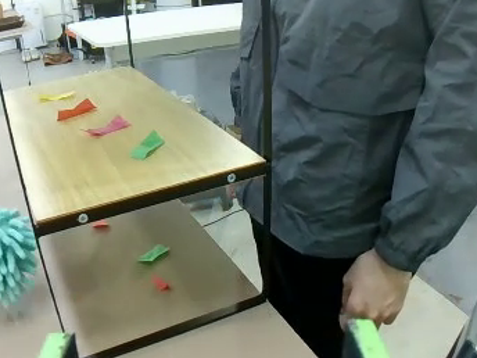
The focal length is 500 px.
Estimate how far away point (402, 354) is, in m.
1.425
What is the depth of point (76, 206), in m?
0.387
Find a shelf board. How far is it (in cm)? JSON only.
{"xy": [76, 175], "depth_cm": 43.5}
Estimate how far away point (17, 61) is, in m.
5.323
